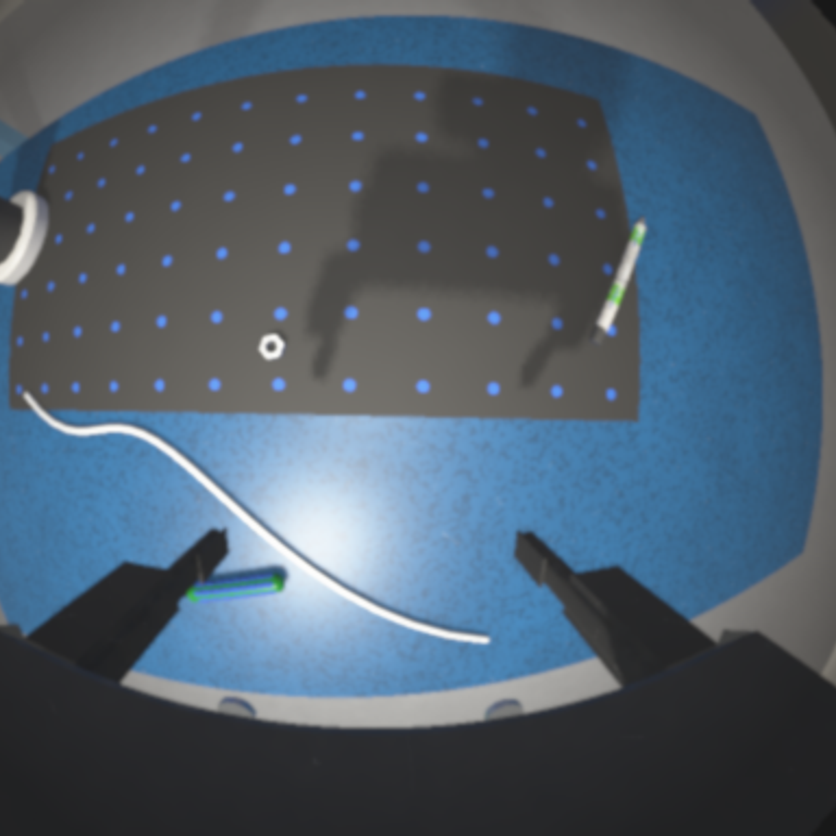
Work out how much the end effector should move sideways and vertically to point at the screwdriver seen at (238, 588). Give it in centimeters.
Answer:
left 9.0 / down 7.8
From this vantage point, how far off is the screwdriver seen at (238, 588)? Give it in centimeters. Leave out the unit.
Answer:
22.1
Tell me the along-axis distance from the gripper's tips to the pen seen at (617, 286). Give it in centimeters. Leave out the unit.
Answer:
8.9
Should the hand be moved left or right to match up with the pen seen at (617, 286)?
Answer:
right
